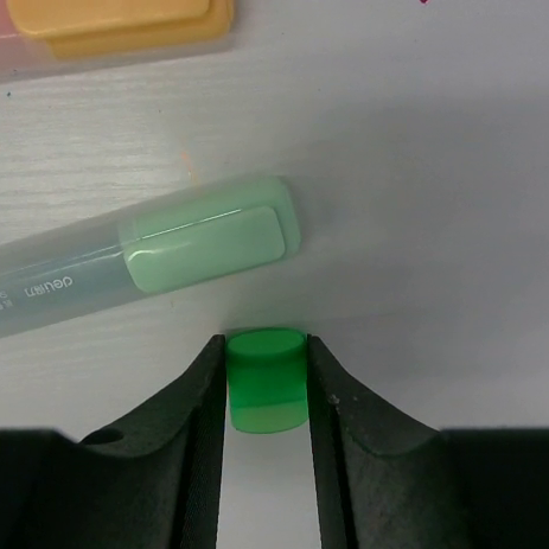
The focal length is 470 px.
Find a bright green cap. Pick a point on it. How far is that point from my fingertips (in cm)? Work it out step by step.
Where the fingertips would meet: at (265, 350), depth ≈ 14.9 cm
Bright green cap: at (267, 368), depth ≈ 13.5 cm
Forward = object depth - fingertip depth = 13.5 - 14.9 = -1.4 cm
Right of the fingertips ≈ 0.1 cm
Down from the fingertips ≈ 0.3 cm
Total distance = √(forward² + right² + down²) = √((-1.4)² + 0.1² + 0.3²) = 1.4 cm
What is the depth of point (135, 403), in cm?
16.1
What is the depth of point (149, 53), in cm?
11.2
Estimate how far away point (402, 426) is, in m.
0.08
